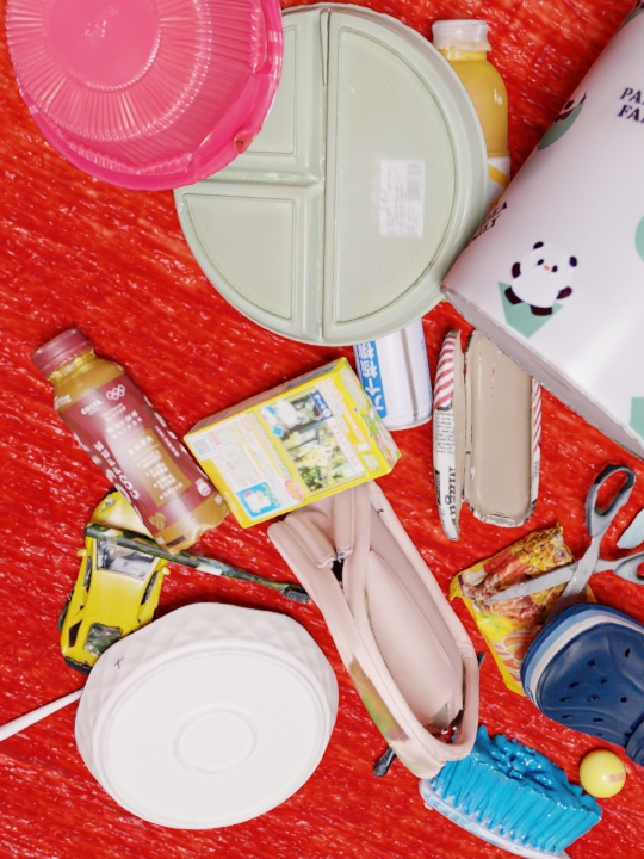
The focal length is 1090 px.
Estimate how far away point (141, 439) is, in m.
0.769
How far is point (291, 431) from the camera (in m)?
0.794
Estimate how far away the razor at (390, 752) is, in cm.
92.3
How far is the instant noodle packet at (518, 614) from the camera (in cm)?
90.0
